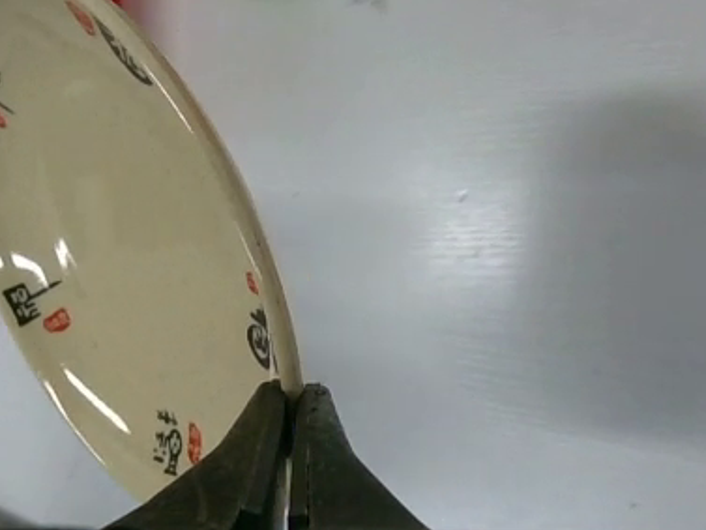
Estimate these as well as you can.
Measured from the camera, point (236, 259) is 16.7 centimeters away.
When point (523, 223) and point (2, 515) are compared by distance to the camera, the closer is point (523, 223).
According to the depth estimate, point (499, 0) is 36.3 centimeters from the camera.
